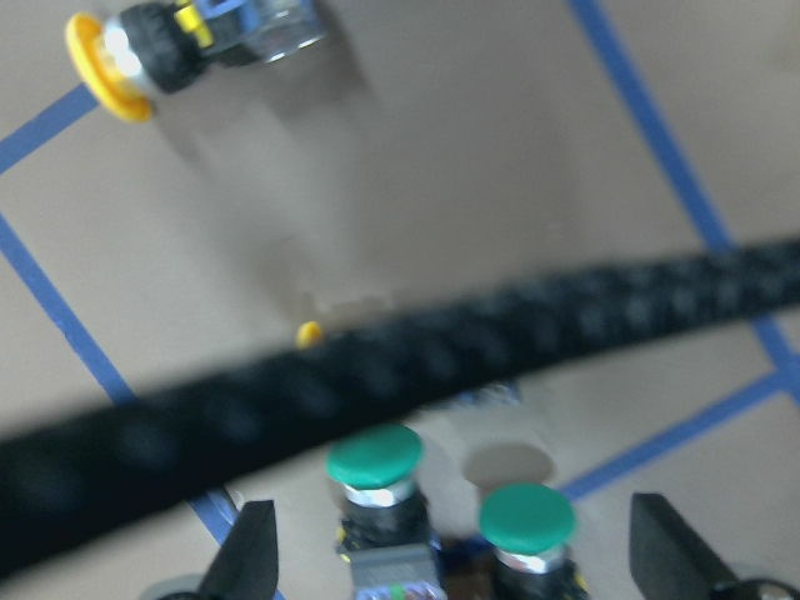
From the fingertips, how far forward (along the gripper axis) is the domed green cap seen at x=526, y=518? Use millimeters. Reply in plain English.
About 76 mm along the axis.
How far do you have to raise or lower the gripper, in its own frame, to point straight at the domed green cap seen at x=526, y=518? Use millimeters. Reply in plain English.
Move the gripper 41 mm down.
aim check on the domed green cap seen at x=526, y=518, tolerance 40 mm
No
